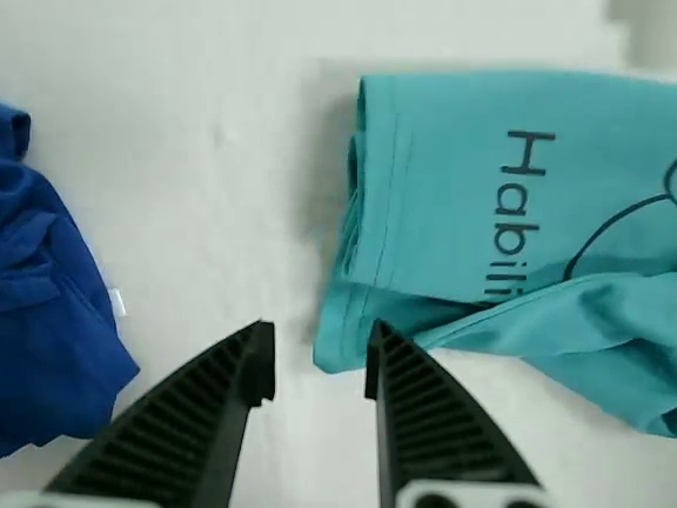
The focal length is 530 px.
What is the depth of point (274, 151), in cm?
22.6
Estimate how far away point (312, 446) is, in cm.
25.6
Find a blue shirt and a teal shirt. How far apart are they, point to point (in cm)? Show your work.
Blue shirt: pixel (7, 287), depth ≈ 21.3 cm
Teal shirt: pixel (477, 206), depth ≈ 20.0 cm
Gap across the image ≈ 18.6 cm
Depth gap = 21.3 - 20.0 = 1.3 cm
Distance = sqrt(gap across the image^2 + depth gap^2) = sqrt(18.6^2 + 1.3^2) = 18.6 cm
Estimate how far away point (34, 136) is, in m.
0.231
